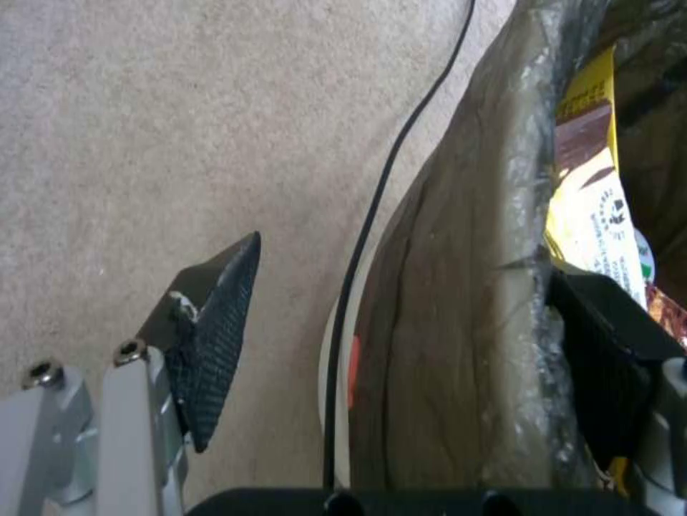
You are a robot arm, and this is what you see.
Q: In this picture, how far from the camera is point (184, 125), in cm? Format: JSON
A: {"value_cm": 29.7}
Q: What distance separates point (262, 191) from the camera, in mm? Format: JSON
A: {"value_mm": 312}
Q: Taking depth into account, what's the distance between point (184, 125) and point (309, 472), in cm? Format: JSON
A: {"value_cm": 24.3}
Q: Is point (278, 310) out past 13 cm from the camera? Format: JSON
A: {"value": true}
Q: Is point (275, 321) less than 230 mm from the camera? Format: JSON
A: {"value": false}
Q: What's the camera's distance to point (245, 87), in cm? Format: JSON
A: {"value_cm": 31.9}
